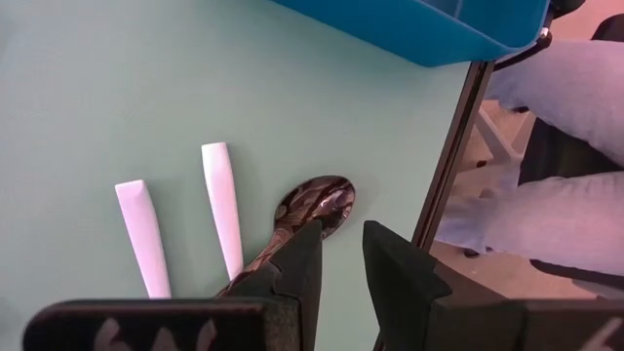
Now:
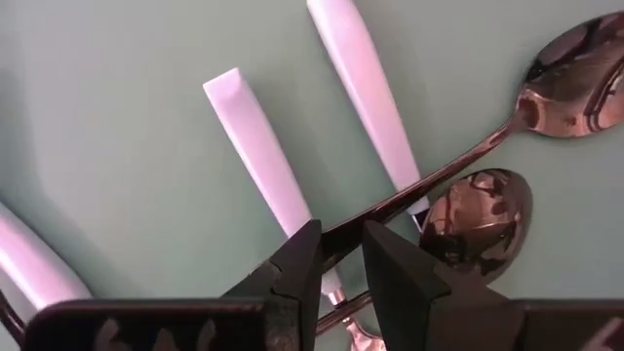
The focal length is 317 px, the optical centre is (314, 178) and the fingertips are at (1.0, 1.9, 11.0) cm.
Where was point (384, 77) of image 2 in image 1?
[235, 197]
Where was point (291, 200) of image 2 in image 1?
[159, 275]
